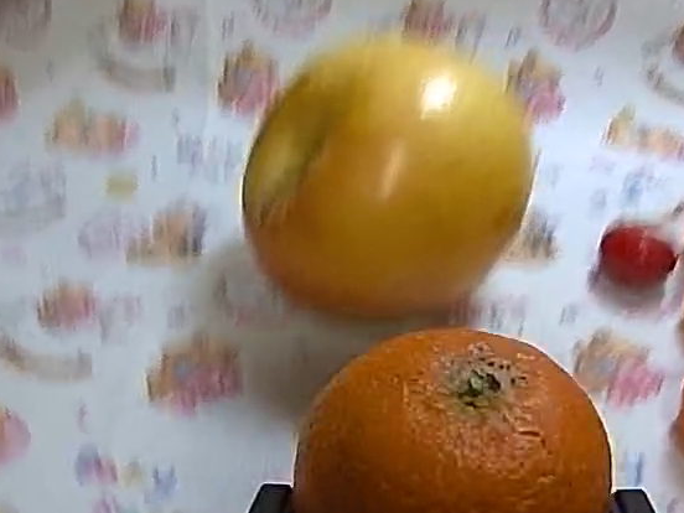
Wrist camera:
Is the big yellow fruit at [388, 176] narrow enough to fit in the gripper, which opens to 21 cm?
Yep.

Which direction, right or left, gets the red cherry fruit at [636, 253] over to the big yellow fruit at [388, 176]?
Left.

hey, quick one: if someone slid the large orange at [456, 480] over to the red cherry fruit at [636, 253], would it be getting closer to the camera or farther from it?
Farther.

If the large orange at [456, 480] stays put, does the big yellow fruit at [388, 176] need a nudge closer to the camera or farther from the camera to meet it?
Closer.

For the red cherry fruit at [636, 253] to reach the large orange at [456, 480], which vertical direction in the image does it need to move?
Down.

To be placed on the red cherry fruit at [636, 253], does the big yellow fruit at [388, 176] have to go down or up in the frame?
Down.

